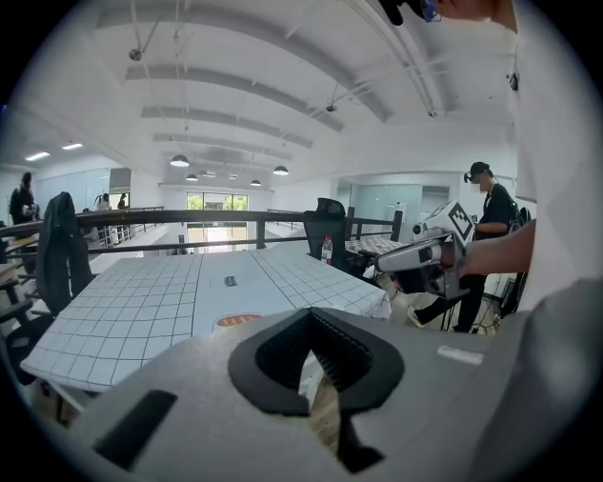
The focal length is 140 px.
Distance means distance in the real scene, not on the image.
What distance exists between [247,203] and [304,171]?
2.651 meters

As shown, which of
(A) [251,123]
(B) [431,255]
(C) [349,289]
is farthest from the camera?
(A) [251,123]

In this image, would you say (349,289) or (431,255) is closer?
(431,255)

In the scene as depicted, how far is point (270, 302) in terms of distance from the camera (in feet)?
1.490

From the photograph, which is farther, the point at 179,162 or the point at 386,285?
the point at 179,162

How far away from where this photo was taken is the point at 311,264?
0.829 m

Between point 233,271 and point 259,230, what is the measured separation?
523 mm

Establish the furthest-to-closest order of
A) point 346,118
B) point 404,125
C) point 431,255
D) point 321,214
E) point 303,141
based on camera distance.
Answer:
point 303,141 > point 346,118 > point 404,125 > point 321,214 > point 431,255

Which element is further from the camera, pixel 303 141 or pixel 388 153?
pixel 303 141

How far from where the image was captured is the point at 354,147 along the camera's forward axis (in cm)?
347.6

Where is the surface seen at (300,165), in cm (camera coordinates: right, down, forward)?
(-4.5, -283.1, 500.9)

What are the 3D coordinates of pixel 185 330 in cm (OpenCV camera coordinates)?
(-29.6, 22.6, 27.5)

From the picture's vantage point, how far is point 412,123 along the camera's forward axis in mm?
2281

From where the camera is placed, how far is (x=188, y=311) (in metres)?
0.339

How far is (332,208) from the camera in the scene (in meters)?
1.282

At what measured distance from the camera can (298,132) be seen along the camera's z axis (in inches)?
154.82

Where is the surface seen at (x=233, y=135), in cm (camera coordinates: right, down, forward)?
(-224.5, -346.6, 388.4)

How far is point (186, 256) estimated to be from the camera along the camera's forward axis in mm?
725

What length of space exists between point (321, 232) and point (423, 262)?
1.069 meters

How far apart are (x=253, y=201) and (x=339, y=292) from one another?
19.210 feet

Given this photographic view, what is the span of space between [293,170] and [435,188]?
4.686 metres

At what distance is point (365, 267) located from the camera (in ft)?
4.293

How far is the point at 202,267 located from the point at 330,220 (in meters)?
1.044
